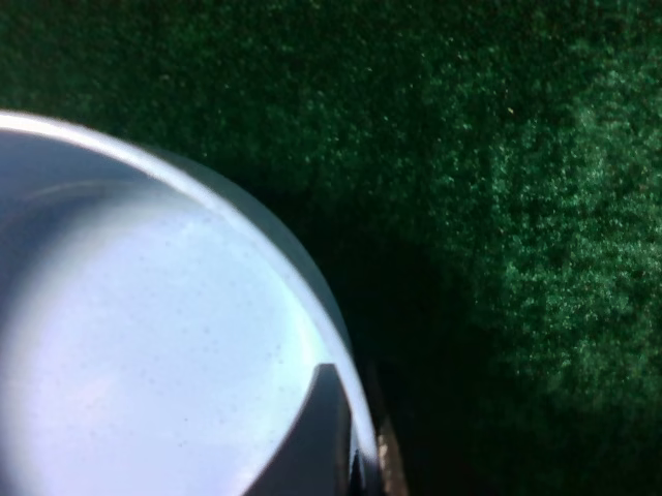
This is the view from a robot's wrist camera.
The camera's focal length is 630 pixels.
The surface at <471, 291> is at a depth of 162 mm.
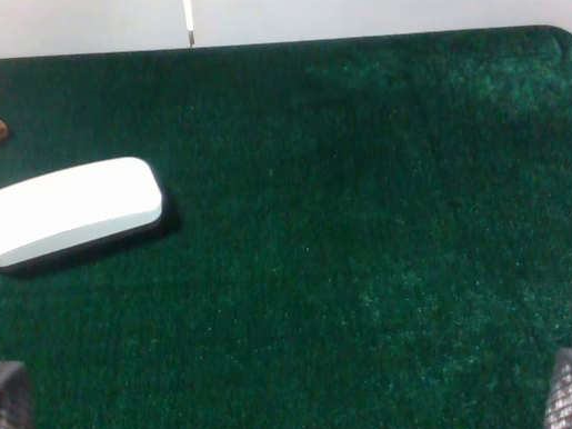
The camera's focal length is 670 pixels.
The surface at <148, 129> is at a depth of 583 mm.
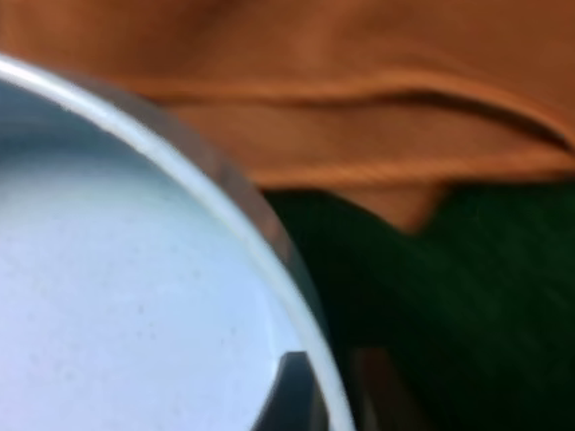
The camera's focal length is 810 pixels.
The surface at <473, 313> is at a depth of 259 mm.
